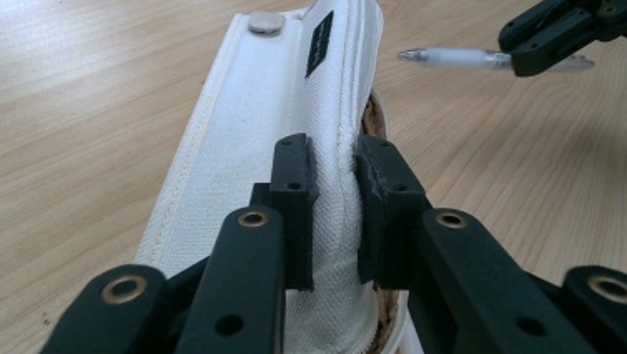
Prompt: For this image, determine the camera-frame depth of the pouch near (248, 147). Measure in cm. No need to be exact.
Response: Roughly 20 centimeters.

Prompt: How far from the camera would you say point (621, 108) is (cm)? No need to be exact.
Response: 34 centimeters.

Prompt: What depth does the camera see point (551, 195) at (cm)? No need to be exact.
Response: 25 centimeters from the camera.

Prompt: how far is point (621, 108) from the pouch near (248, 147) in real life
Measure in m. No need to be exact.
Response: I get 0.36 meters.

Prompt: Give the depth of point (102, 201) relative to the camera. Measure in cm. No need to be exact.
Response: It's 18 centimeters away.

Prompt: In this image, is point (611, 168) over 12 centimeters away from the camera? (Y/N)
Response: Y

